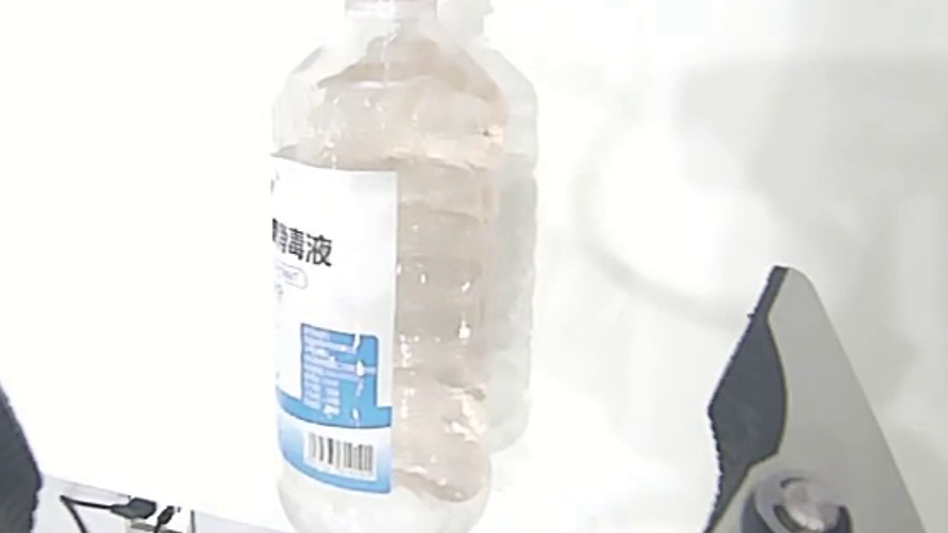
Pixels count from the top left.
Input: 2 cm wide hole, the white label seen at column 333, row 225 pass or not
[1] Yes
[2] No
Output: 2
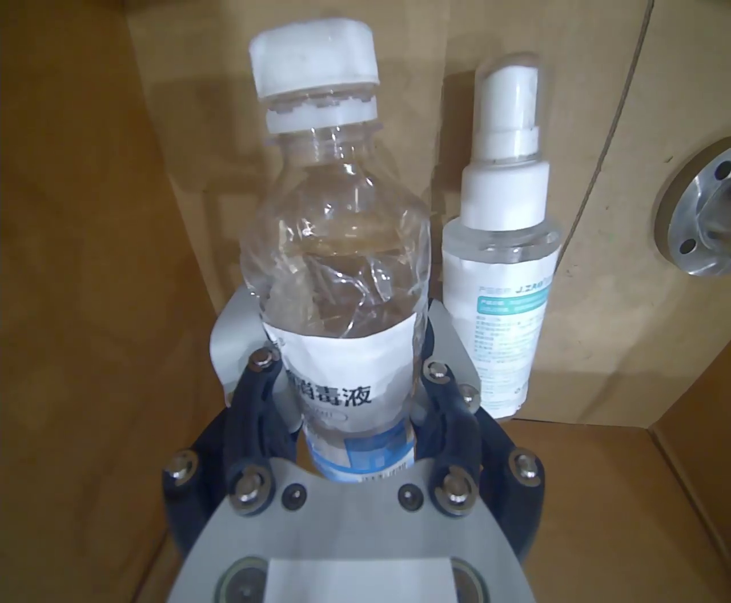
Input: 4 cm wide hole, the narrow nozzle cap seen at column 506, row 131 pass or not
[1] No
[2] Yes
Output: 2
